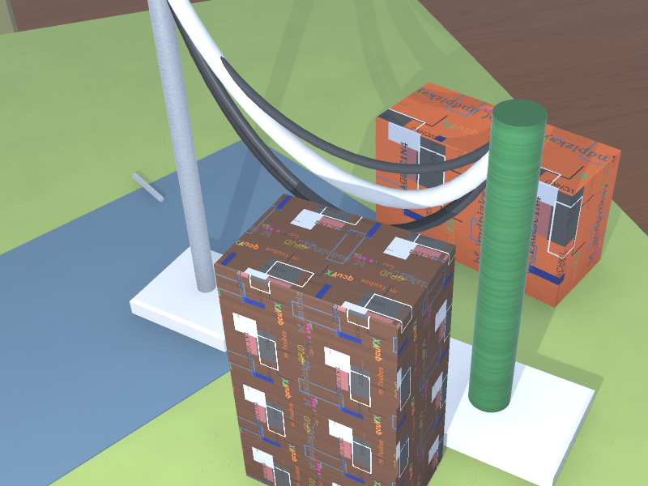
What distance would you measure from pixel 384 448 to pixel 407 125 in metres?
0.27

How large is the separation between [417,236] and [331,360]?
0.234ft

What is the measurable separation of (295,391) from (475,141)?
0.802ft

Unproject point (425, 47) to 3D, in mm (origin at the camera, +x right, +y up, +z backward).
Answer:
(104, 201, -925)

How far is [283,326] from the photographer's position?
0.42 meters

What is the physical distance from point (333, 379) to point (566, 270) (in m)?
0.24

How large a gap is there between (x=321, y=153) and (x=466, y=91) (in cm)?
16.8

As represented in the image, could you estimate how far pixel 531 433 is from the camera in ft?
1.68

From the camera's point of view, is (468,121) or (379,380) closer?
(379,380)

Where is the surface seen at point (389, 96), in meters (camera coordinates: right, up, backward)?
(0.061, 0.138, -0.849)

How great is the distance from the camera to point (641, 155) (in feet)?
7.97

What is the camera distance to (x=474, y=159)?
440 mm

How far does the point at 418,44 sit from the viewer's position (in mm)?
932

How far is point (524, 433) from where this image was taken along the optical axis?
0.51 meters

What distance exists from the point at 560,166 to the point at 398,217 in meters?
0.14

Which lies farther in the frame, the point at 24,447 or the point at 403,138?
the point at 403,138

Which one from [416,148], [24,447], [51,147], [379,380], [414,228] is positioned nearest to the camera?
[379,380]

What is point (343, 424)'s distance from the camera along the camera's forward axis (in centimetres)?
43.9

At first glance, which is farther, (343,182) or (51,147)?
(51,147)

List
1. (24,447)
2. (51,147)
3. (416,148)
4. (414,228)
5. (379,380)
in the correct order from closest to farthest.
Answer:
1. (379,380)
2. (414,228)
3. (24,447)
4. (416,148)
5. (51,147)

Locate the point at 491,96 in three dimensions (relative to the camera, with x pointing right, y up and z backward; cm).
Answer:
(15.6, 13.7, -84.1)

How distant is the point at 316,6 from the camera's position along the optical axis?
1015 mm

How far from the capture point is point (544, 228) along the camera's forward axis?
0.58m
